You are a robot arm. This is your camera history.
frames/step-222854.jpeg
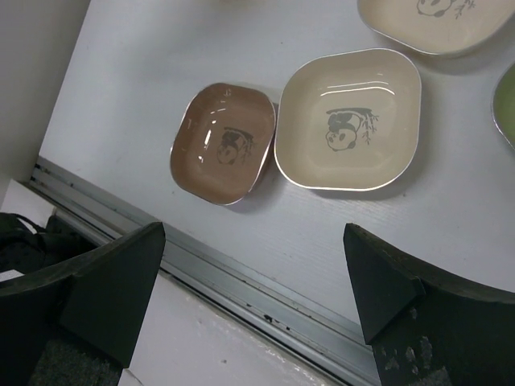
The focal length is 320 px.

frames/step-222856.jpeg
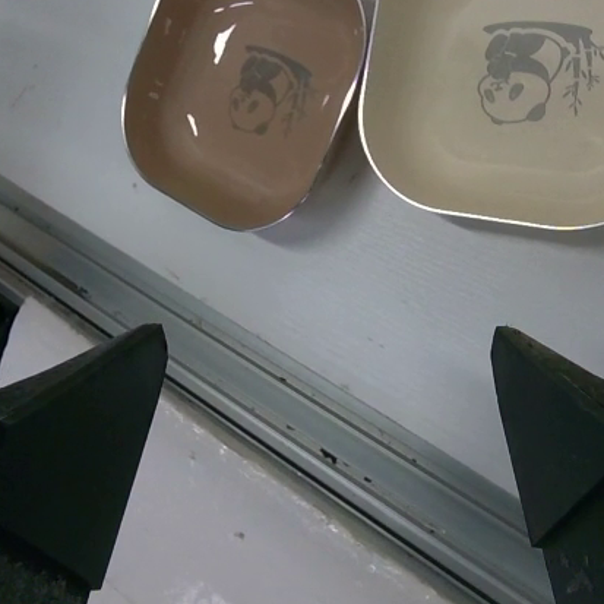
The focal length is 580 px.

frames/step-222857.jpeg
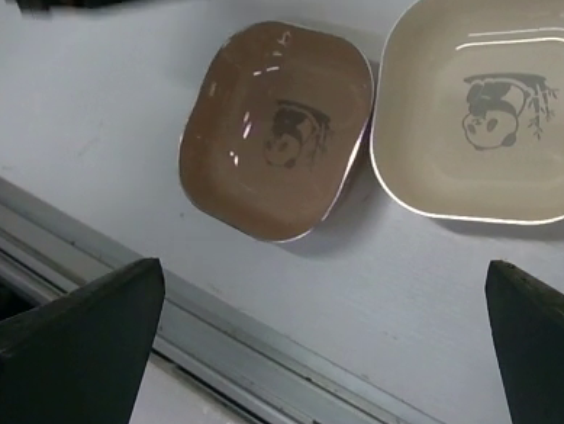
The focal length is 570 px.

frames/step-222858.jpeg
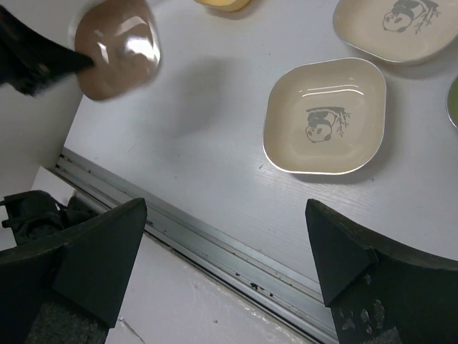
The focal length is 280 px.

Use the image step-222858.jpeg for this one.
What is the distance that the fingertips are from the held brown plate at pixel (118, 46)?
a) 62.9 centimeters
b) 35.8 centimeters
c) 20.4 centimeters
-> b
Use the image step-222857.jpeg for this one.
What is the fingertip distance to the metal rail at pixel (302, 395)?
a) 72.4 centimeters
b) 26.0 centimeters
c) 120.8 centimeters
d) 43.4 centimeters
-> b
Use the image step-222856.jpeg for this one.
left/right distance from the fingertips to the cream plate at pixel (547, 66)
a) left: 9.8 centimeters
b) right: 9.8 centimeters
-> b
